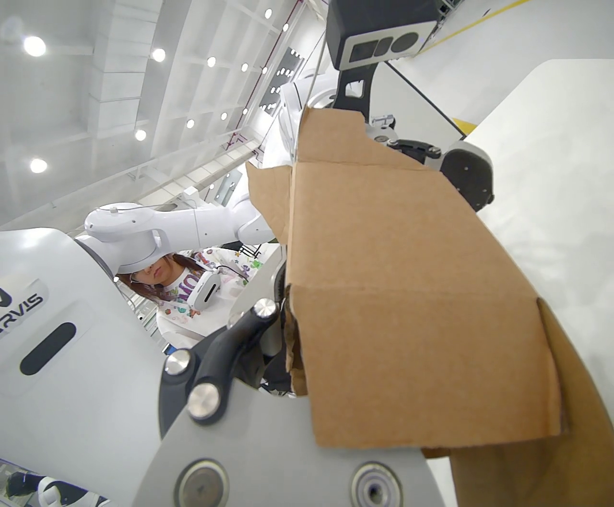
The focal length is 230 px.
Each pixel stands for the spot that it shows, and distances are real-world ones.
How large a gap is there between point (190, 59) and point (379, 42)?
594.0 centimetres

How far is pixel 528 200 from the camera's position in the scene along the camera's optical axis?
0.871ft

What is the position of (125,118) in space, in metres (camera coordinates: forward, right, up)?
(4.152, -3.265, 2.350)

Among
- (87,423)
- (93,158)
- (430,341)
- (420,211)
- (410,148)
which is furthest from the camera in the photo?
(93,158)

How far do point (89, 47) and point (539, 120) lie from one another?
512.9cm

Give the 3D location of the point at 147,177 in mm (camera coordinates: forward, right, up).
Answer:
(5317, -3587, 1534)

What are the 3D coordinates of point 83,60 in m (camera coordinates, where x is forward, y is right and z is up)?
(3.073, -3.203, 2.722)

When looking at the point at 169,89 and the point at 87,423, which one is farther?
the point at 169,89

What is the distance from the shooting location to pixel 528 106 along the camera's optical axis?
33.5cm

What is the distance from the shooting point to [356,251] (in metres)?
0.08

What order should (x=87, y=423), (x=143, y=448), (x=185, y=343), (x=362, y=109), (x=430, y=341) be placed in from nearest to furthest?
(x=430, y=341) → (x=362, y=109) → (x=87, y=423) → (x=143, y=448) → (x=185, y=343)

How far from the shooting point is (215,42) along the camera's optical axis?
4650 mm

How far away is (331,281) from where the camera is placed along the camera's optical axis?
0.230ft

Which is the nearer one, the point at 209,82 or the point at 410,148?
the point at 410,148

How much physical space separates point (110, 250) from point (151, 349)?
198mm

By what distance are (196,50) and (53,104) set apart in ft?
9.01

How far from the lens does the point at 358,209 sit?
97 millimetres

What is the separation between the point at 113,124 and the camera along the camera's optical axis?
401.1 cm

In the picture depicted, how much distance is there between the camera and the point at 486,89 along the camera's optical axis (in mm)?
1414

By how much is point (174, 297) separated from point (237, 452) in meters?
0.95

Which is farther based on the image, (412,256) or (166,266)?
(166,266)

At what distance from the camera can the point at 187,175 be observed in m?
6.24

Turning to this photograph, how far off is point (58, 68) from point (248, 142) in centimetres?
449.4
